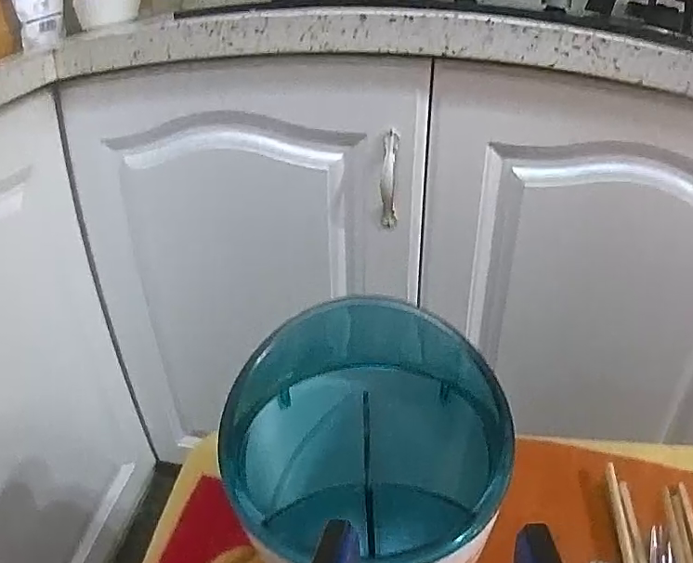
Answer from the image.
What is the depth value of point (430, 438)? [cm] I'd say 26.0 cm.
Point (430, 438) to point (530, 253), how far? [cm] Around 39.4 cm, point to point.
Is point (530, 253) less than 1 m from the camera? yes
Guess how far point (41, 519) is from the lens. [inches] Around 25.0 in.
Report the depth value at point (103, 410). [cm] Approximately 80.0 cm.
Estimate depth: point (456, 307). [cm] Roughly 66.2 cm.
